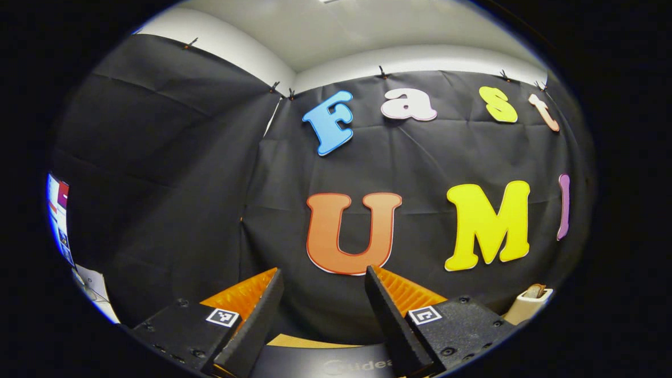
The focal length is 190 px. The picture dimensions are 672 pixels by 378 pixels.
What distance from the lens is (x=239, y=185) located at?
63.7cm

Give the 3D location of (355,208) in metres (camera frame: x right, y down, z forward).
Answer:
(0.061, 0.068, 0.543)

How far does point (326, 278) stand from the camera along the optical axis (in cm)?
47.0

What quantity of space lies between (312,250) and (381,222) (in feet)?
0.74

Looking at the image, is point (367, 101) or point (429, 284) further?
point (367, 101)

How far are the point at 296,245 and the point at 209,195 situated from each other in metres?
0.37

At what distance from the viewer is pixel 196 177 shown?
0.51m

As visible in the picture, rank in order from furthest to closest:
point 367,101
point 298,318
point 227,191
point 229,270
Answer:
point 367,101, point 227,191, point 229,270, point 298,318

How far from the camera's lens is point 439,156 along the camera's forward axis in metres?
0.50

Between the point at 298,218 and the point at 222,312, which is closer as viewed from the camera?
the point at 222,312

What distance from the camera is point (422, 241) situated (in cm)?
43.6

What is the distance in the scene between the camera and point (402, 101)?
0.62 m

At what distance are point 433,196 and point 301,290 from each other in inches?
19.99

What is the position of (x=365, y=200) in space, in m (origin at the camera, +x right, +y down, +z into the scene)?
(0.089, 0.040, 0.543)

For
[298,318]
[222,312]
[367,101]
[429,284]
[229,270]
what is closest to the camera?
[222,312]

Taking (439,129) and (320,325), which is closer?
(320,325)

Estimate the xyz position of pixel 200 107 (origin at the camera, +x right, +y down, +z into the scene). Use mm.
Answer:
(-547, -385, 508)

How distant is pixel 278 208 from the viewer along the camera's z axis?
59.4cm

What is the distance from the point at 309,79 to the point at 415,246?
1.34 meters

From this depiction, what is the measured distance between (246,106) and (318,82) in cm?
53.9

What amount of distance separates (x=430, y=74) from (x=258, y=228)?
104.7cm

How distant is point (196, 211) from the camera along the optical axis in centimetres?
47.9

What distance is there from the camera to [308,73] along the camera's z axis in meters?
1.17
